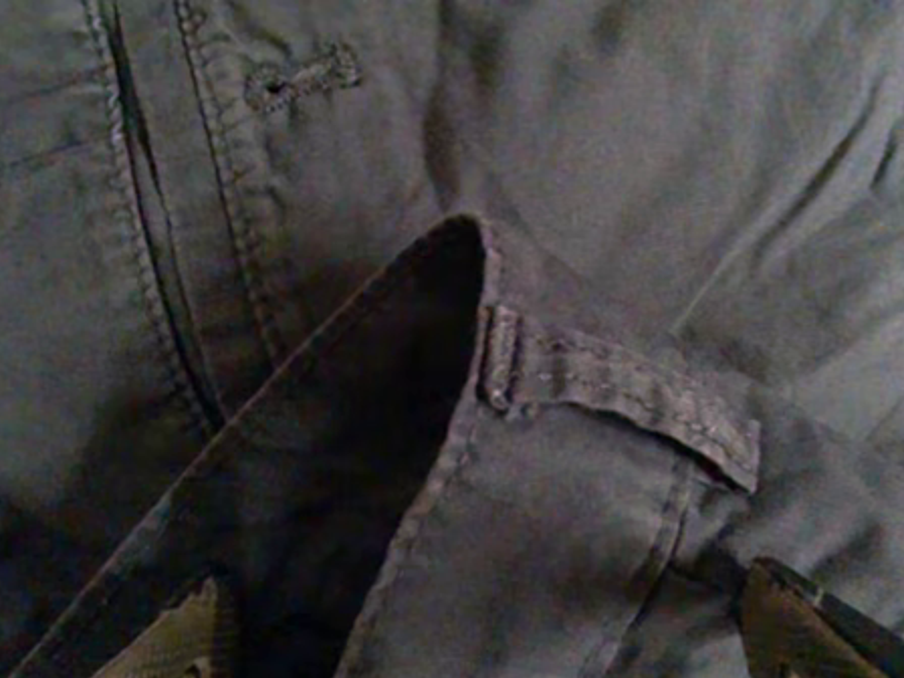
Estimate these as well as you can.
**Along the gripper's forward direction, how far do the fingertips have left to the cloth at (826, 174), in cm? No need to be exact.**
9 centimeters

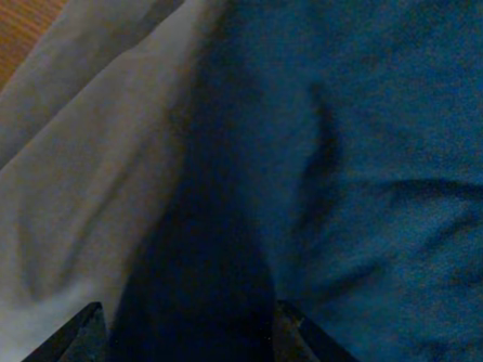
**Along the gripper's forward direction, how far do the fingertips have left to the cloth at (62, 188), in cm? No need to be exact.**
4 centimeters

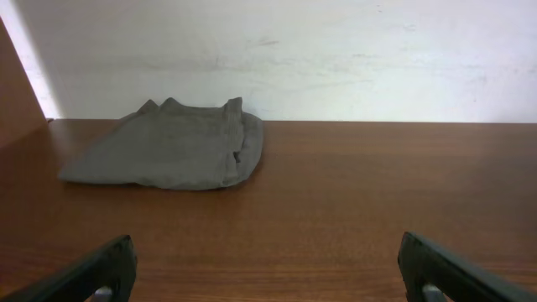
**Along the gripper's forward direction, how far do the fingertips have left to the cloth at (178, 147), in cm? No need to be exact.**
35 centimeters

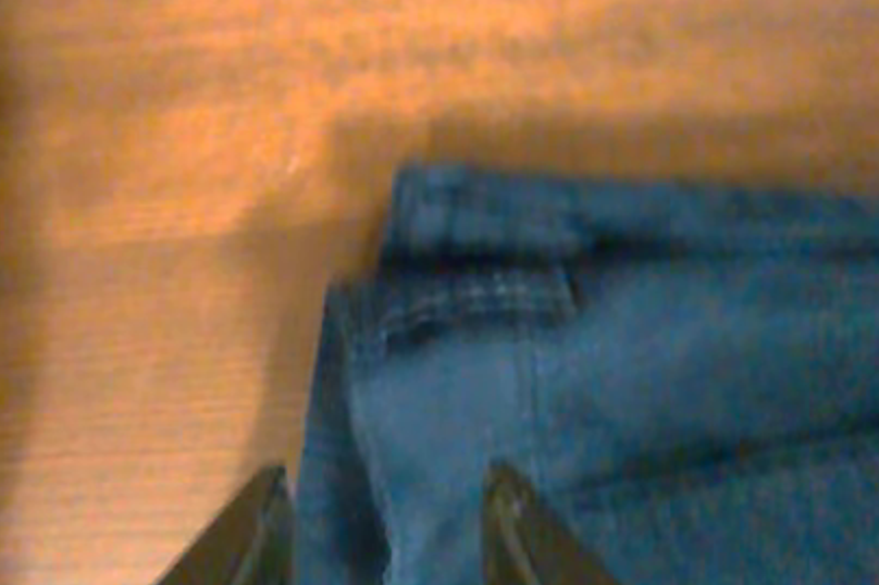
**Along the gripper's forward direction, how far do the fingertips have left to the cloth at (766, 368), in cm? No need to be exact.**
8 centimeters

